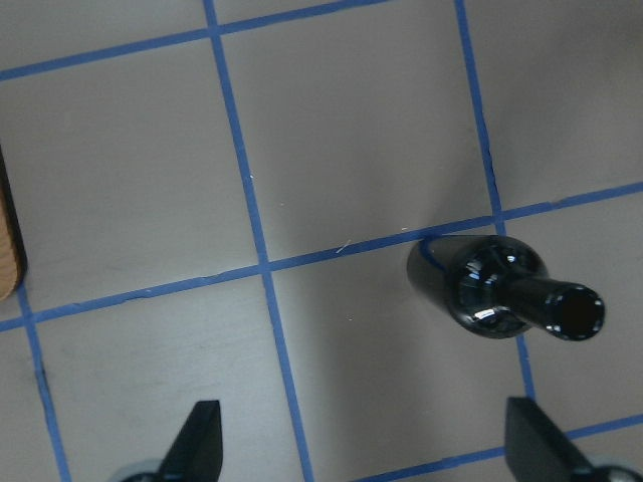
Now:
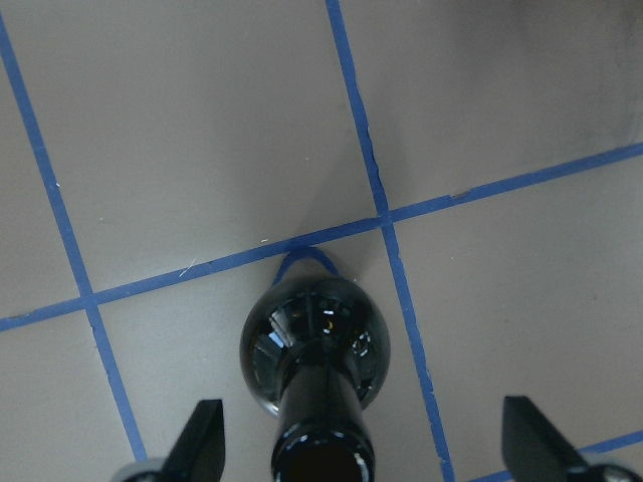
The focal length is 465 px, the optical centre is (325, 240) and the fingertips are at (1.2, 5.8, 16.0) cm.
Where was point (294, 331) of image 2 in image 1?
[490, 270]
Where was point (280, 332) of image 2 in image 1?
[478, 272]
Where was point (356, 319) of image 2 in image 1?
[530, 262]
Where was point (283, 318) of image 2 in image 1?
[478, 264]
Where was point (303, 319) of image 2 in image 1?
[493, 262]
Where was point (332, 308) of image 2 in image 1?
[512, 254]
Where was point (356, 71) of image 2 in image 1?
[482, 103]
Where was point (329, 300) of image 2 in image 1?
[508, 249]
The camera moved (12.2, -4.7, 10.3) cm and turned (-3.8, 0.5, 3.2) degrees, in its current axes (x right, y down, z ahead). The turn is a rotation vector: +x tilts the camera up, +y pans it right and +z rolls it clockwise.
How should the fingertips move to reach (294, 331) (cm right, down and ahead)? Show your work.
In image 1: (490, 270)
Lens distortion: small
Corrected for the turn = (490, 270) rotated by (3.8, -0.5, -3.2) degrees = (486, 230)
Shift in x = 486 − 294 = 192 px
Pixels from centre = 486 − 325 = 161 px
Depth = (focal length × move right − pixels from centre × move ahead) ÷ shift = (465 × 12.2 − 161 × 10.3) ÷ 192 = (5673 − 1658.3) ÷ 192 = 4014.7 ÷ 192 = 20.9 cm
Right of the camera = (x − centre x) × depth ÷ focal length = (294 − 325) × 20.9 ÷ 465 = -1.4 cm
Down from the camera = (y − centre y) × depth ÷ focal length = (331 − 240) × 20.9 ÷ 465 = 4.1 cm
Offset = (right, down, depth) − fingertips = (-1.4, 4.1, 20.9) − (1.2, 5.8, 16.0) = (-2.6, -1.7, 4.9) cm
Would the fingertips close on that exact spot? no
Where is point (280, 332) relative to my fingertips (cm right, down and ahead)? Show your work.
In image 1: (478, 272)
Lens distortion: small
Corrected for the turn = (478, 272) rotated by (3.8, -0.5, -3.2) degrees = (474, 233)
Shift in x = 474 − 280 = 194 px
Pixels from centre = 474 − 325 = 149 px
Depth = (focal length × move right − pixels from centre × move ahead) ÷ shift = (465 × 12.2 − 149 × 10.3) ÷ 194 = (5673 − 1534.7) ÷ 194 = 4138.3 ÷ 194 = 21.3 cm
Right of the camera = (x − centre x) × depth ÷ focal length = (280 − 325) × 21.3 ÷ 465 = -2.1 cm
Down from the camera = (y − centre y) × depth ÷ focal length = (332 − 240) × 21.3 ÷ 465 = 4.2 cm
Offset = (right, down, depth) − fingertips = (-2.1, 4.2, 21.3) − (1.2, 5.8, 16.0) = (-3.3, -1.6, 5.3) cm
Would the fingertips close on that exact spot? no
